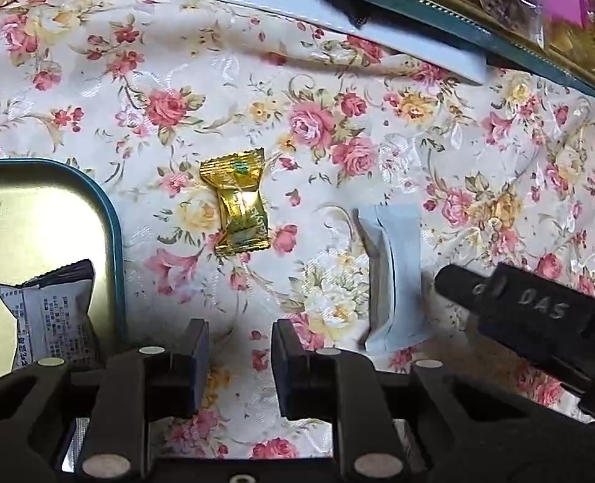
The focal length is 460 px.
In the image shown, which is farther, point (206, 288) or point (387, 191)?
point (387, 191)

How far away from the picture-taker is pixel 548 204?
306 millimetres

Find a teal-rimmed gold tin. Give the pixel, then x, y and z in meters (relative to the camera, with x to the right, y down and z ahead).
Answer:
(110, 215), at (-0.082, -0.011, 0.193)

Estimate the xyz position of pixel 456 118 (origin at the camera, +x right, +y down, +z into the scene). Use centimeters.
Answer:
(10.6, -7.9, 28.5)

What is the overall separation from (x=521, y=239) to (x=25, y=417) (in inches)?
12.07

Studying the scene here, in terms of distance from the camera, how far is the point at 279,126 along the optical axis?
0.25 m

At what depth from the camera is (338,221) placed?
0.25 meters

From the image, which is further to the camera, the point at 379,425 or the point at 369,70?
the point at 369,70

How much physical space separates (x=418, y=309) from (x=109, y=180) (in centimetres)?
18.7

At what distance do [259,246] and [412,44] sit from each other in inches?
6.25

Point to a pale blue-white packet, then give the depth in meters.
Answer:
(392,277), 0.261 meters

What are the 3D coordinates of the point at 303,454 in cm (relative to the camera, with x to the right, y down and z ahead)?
(0.6, 11.8, 23.7)

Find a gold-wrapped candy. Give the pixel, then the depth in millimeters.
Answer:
[236,203], 225 millimeters

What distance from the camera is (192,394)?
0.325 ft

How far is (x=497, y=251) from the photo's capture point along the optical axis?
0.29 m

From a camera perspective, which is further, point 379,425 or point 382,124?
point 382,124

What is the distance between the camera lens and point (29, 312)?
0.18 m

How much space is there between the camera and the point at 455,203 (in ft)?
0.92

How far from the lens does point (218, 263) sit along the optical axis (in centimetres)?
23.4

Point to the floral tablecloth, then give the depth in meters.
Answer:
(91,109), 0.221 meters

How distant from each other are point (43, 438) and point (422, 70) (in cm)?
27.7
